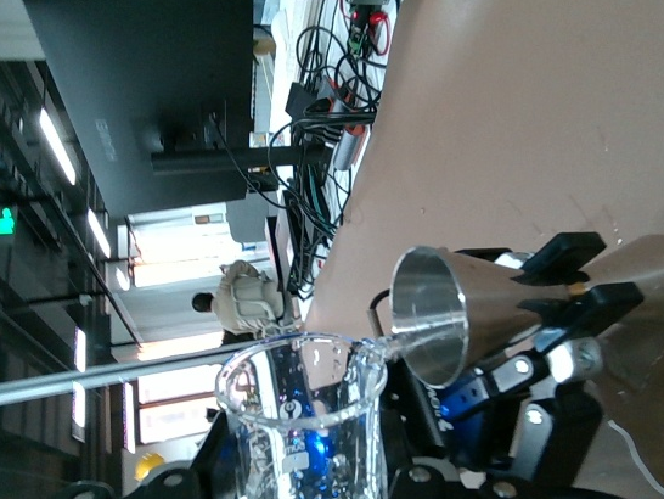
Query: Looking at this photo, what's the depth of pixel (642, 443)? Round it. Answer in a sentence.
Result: Pixel (642, 443) is at a depth of 0.28m.
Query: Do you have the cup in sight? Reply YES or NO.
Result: YES.
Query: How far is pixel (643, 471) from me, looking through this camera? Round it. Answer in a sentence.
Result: In camera coordinates, pixel (643, 471) has a depth of 0.28m.
